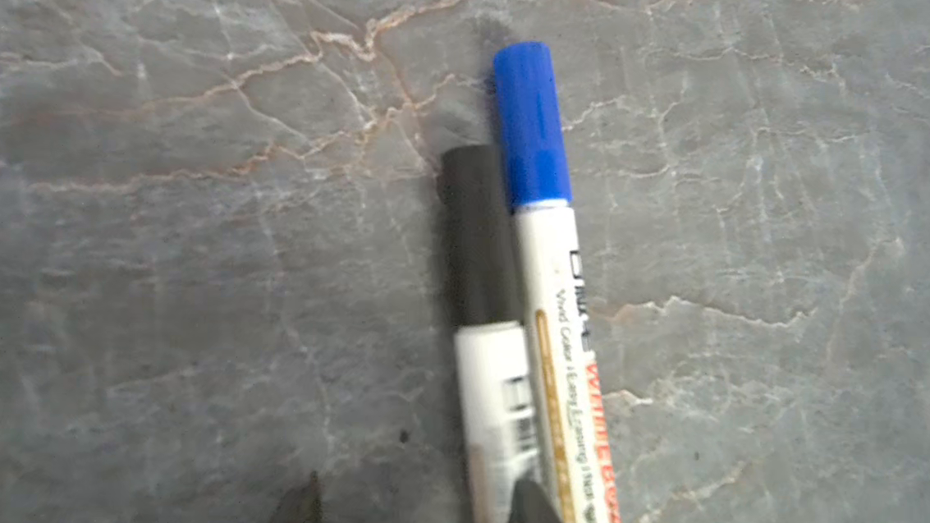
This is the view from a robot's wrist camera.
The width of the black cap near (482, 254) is 14 millimetres.
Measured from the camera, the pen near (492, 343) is 113 millimetres away.
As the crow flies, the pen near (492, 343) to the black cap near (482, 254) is 17 millimetres.
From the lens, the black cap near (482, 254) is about 116 millimetres away.
